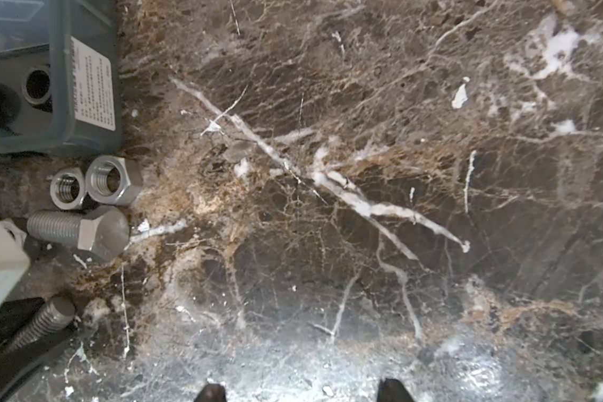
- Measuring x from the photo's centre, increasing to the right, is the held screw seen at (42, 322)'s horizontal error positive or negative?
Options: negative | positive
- negative
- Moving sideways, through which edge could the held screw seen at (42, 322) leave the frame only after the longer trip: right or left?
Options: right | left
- right
